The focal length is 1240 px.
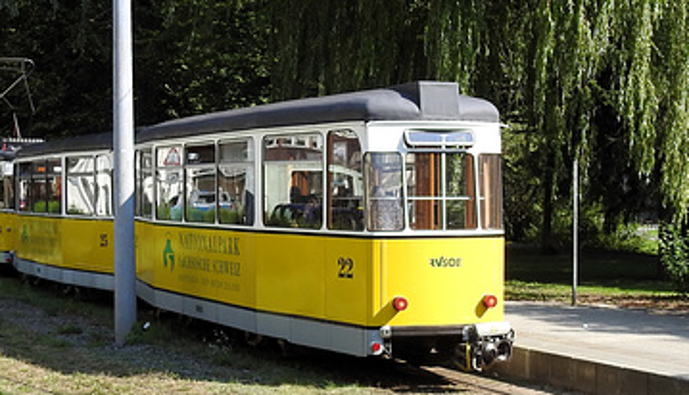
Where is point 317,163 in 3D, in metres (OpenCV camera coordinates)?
(-0.30, -0.38, 14.04)

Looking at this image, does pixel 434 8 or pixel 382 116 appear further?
pixel 434 8

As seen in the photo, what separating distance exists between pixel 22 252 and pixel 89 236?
557cm

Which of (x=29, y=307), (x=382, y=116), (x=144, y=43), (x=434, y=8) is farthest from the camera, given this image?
(x=144, y=43)

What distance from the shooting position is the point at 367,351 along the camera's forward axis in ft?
43.5

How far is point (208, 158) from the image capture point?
655 inches

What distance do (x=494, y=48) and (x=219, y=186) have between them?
5.72m

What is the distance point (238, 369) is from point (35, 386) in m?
2.45

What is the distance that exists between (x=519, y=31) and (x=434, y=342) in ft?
23.0

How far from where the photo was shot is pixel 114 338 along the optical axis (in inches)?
706

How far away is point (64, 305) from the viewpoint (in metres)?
23.9

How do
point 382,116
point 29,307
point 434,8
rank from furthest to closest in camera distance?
1. point 29,307
2. point 434,8
3. point 382,116

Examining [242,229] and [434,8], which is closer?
[242,229]

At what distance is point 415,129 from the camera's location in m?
13.5

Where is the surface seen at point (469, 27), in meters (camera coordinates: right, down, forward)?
(1.87, -2.55, 18.56)

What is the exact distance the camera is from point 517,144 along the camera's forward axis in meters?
36.4

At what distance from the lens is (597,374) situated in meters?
13.3

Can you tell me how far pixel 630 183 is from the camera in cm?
2833

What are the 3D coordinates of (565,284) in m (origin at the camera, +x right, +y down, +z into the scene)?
(4.85, 1.92, 26.93)

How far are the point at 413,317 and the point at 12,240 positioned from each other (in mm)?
18517

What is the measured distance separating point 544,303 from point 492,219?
7992 millimetres

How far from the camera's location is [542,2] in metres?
18.3

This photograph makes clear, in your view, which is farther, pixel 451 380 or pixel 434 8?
pixel 434 8
